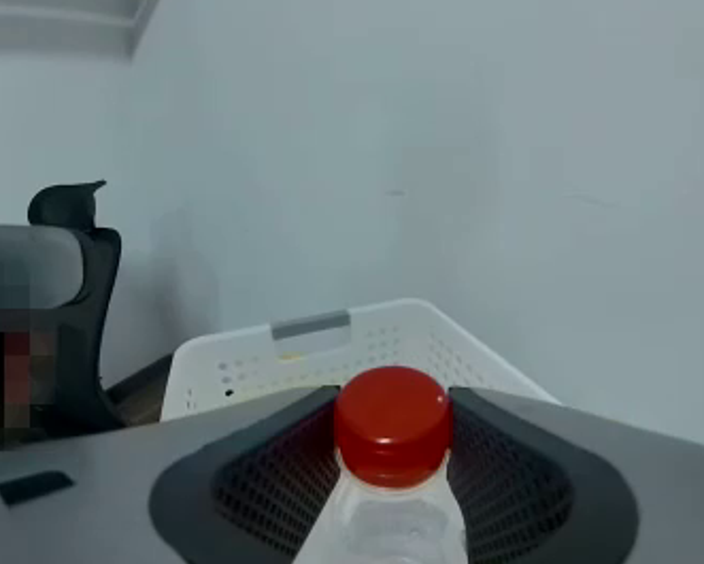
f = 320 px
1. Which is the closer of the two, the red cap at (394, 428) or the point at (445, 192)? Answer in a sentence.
Measured from the camera, the closer of the red cap at (394, 428) and the point at (445, 192) is the red cap at (394, 428).
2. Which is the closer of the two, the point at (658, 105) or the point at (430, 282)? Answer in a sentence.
Measured from the camera, the closer of the point at (658, 105) and the point at (430, 282) is the point at (658, 105).
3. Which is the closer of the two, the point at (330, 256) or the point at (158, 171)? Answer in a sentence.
Measured from the camera, the closer of the point at (330, 256) and the point at (158, 171) is the point at (330, 256).
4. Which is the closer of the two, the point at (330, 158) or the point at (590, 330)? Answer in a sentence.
Measured from the camera, the closer of the point at (330, 158) and the point at (590, 330) is the point at (590, 330).
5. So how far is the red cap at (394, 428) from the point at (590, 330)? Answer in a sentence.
A string stretched from the red cap at (394, 428) to the point at (590, 330) would measure 770 millimetres.
